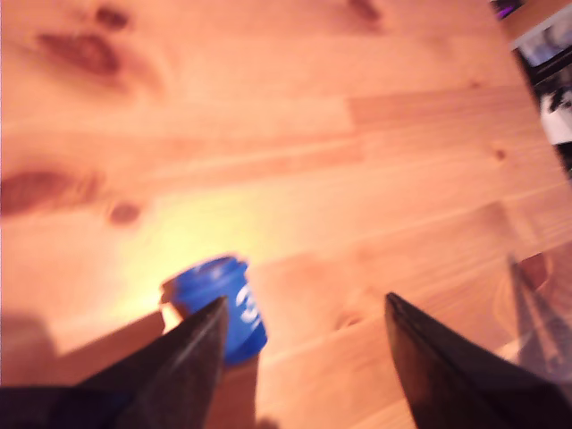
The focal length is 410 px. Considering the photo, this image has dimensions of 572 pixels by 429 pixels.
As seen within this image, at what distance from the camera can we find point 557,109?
108.0 centimetres

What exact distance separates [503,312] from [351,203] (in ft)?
0.432

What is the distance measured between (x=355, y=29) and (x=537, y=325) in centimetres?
24.8

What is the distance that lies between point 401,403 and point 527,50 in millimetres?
1134

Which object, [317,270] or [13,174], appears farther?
[317,270]

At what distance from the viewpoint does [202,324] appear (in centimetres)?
11.0

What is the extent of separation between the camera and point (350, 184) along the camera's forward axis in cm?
25.4

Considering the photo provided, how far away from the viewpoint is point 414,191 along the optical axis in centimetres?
27.4

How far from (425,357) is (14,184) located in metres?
0.179

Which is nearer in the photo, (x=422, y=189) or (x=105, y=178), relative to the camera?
(x=105, y=178)

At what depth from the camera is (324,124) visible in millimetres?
259

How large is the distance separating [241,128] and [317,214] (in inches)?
2.63

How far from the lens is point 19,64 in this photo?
0.194m

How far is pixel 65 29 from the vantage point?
0.208 meters

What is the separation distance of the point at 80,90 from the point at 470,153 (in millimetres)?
264

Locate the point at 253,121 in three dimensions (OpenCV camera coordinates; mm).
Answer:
(-19, -55, 238)

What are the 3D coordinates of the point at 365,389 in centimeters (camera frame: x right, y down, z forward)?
(4.3, 9.4, 21.8)

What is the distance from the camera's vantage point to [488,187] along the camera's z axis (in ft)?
1.003

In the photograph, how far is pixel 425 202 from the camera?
0.275 m

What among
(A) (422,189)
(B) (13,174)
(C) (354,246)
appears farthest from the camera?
(A) (422,189)

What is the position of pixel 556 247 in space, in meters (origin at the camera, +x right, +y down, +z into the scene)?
(0.212, 0.025, 0.319)

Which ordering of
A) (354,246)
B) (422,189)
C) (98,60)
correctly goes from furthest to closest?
(422,189), (354,246), (98,60)

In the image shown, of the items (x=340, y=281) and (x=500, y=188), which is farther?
(x=500, y=188)
